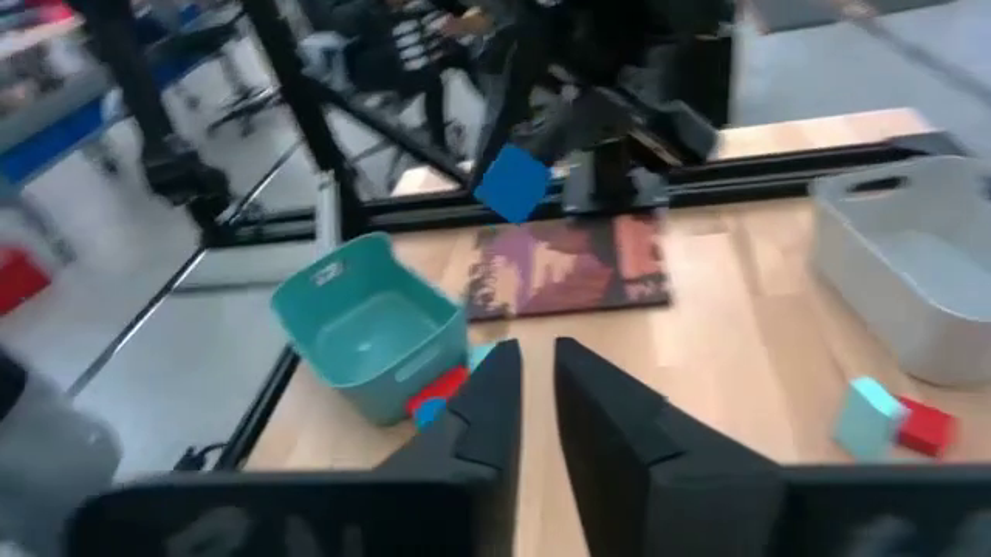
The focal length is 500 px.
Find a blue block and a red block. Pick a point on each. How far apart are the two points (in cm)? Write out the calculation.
Blue block: at (511, 191), depth ≈ 23.9 cm
Red block: at (926, 430), depth ≈ 34.1 cm
Gap across the image ≈ 32.5 cm
Depth gap = 34.1 − 23.9 = 10.2 cm
Distance = √(gap across the image² + depth gap²) = √(32.5² + 10.2²) = 34.1 cm
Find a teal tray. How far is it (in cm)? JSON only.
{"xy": [377, 330], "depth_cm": 55.7}
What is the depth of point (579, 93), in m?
0.251
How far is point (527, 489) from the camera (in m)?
0.386
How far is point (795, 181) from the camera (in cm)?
58.0
